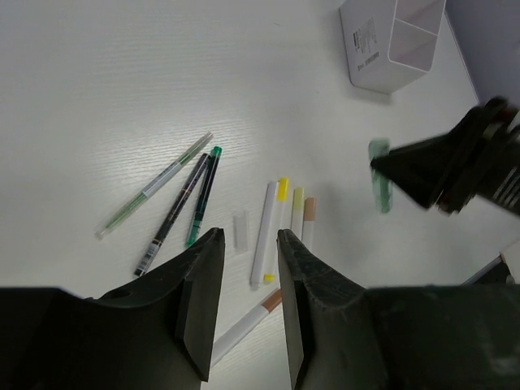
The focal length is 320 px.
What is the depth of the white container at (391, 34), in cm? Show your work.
True size ≈ 12.7 cm
Edges: (345, 46), (435, 46)
Size in the image = 435 - 345 = 90 px
Distance from the camera = focal length × true size / size in the image = 320 × 12.7 / 90 = 45.2 cm
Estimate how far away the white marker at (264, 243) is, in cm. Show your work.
True size ≈ 12.5 cm
Edges: (256, 289), (276, 181)
Size in the image = √((276 - 256)² + (289 - 181)²) = 110 px
Distance from the camera = focal length × true size / size in the image = 320 × 12.5 / 110 = 36.4 cm
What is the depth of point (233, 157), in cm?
36.1
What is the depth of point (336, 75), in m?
0.470
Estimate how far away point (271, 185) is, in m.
0.375
